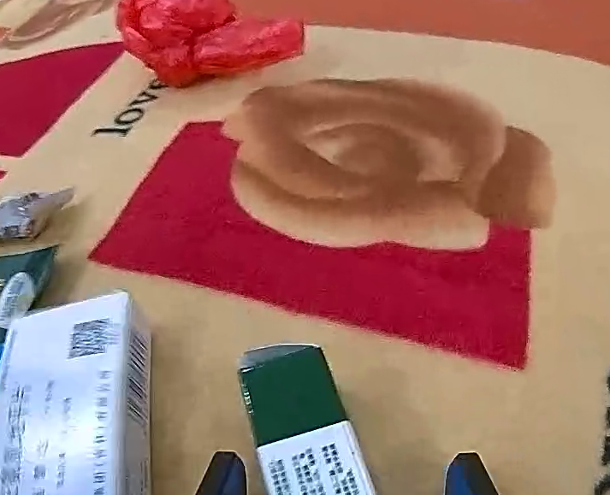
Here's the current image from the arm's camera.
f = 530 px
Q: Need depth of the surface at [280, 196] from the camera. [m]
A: About 0.196 m.
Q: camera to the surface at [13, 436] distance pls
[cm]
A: About 12.1 cm.
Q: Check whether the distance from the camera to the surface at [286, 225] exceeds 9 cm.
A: Yes.
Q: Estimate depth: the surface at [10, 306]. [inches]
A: About 6.8 in.
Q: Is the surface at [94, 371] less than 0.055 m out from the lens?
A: No.
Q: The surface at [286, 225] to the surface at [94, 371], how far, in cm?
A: About 8.3 cm.
